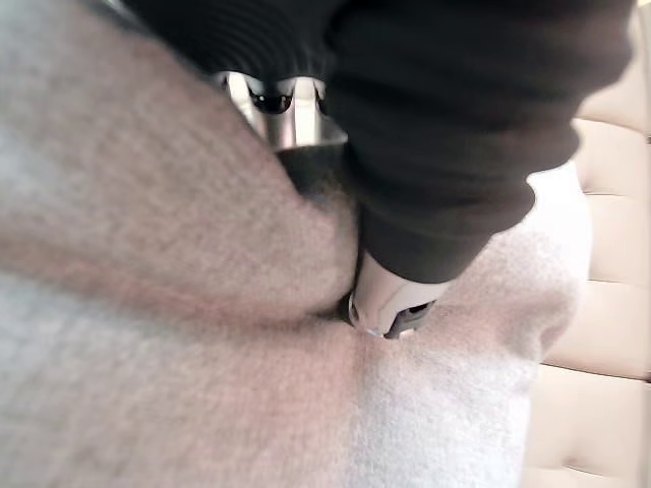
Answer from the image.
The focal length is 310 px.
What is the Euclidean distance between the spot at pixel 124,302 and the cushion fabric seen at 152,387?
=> 0.019 meters.
